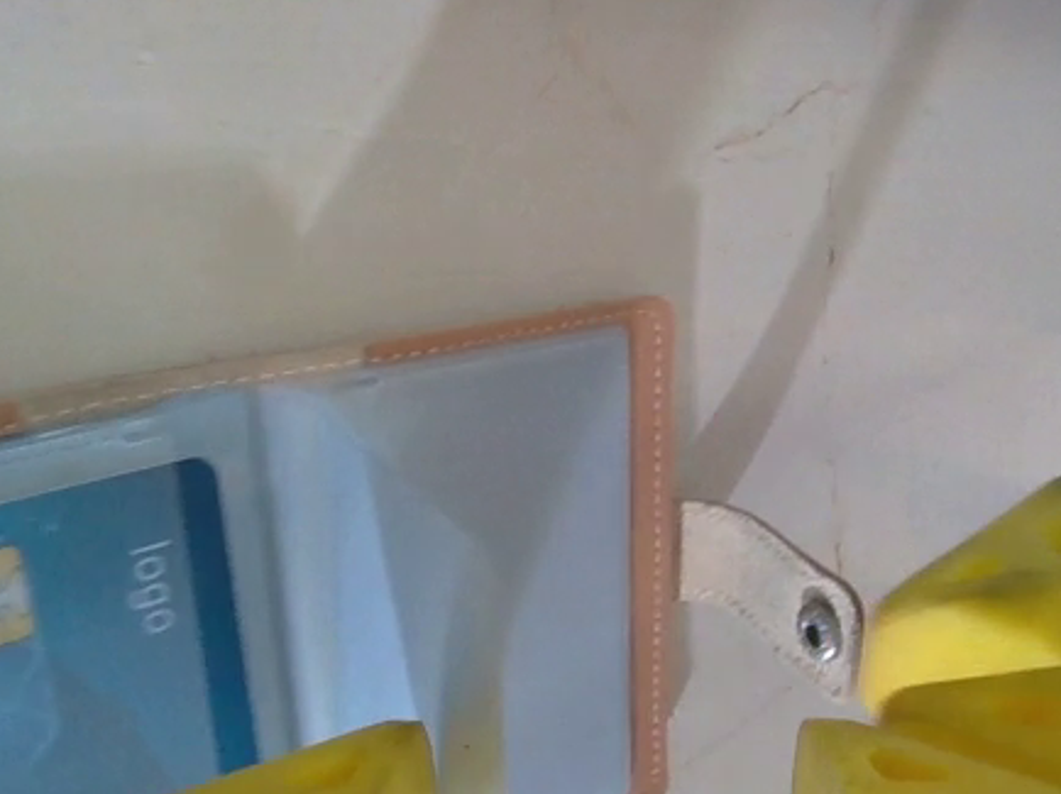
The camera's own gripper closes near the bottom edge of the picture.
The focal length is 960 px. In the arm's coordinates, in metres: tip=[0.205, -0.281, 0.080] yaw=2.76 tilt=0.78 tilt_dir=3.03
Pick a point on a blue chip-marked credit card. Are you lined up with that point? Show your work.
Blue chip-marked credit card: at (35, 633)
Going straight down, the gripper lands at: (338, 592)
Error right in the picture ≈ -0.038 m
Error up in the picture ≈ 0.008 m (measured in the arm's xy plane; from this camera angle, the point appears below the landing spot)
Picture right, in the arm's axes = (cos(yaw), sin(yaw)) = (cos(2.76), sin(2.76)) = (-0.928, 0.372)
Picture up, in the arm's axes = (-sin(yaw), cos(yaw)) = (-0.372, -0.928)
Move = error right · picture right + error up · picture up = -0.038 · (-0.928, 0.372) + 0.008 · (-0.372, -0.928) = (0.032, -0.022) m
New position = tip + move = (0.205, -0.281) + (0.032, -0.022) = (0.237, -0.303) m
Distance to move = √(0.032² + (-0.022)²) = 0.039 m
Lined up (within 0.02 m)? 0.039 ≥ 0.02, so no
